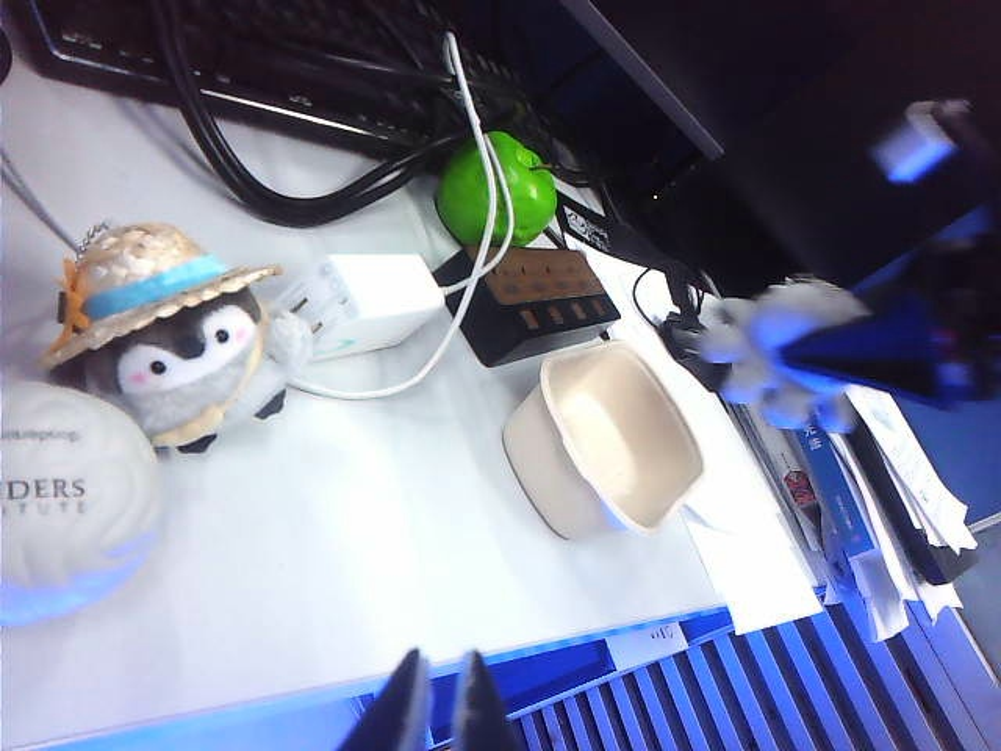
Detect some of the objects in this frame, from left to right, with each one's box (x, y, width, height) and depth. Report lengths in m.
1. white round ball: [0, 382, 161, 242], 0.163 m
2. black keyboard: [13, 0, 534, 155], 0.492 m
3. penguin plush toy: [42, 224, 269, 228], 0.204 m
4. white power adapter: [275, 253, 169, 107], 0.297 m
5. green apple: [436, 131, 121, 115], 0.471 m
6. beige plastic bowl: [504, 341, 198, 197], 0.502 m
7. white paper: [605, 623, 83, 48], 0.821 m
8. white paper: [685, 512, 138, 122], 0.577 m
9. blue book: [796, 426, 80, 133], 0.686 m
10. white paper: [848, 386, 128, 166], 0.730 m

